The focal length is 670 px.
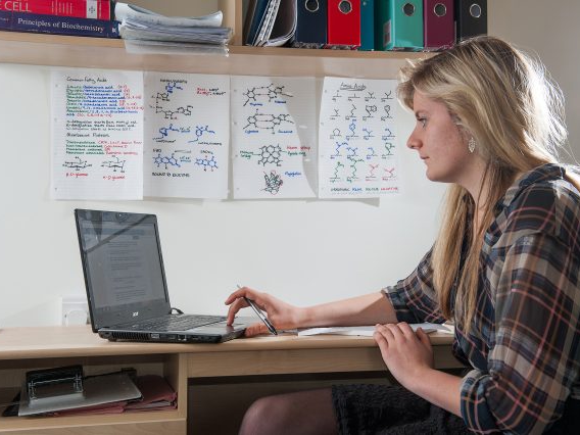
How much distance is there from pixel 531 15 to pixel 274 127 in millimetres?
881

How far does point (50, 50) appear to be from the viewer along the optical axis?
1602 millimetres

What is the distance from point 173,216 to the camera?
1821mm

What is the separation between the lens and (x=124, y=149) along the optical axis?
178 cm

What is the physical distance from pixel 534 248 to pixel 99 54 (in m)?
1.14

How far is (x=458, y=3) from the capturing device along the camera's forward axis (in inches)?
66.9

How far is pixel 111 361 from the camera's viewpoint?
1.79m

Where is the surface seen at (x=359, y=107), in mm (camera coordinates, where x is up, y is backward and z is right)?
(318, -1933, 202)

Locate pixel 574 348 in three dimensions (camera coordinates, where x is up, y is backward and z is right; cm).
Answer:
(-20, -101, 43)

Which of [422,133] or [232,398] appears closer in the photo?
[422,133]

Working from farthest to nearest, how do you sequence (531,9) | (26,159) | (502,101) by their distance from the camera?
(531,9)
(26,159)
(502,101)

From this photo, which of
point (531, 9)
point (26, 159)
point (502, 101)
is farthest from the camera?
point (531, 9)

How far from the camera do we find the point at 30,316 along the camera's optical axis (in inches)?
68.0

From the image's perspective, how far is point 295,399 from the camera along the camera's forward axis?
4.43 feet

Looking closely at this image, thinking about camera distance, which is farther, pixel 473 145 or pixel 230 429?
pixel 230 429

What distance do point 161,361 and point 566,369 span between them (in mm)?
1127

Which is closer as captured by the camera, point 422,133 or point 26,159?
point 422,133

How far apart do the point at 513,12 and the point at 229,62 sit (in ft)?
3.02

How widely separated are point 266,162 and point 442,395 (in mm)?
942

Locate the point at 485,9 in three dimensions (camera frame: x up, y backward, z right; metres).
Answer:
(0.53, -1.72, 0.50)

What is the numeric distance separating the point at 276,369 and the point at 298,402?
9 cm

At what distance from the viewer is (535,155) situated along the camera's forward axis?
1.20 m

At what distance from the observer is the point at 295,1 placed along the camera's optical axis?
159cm
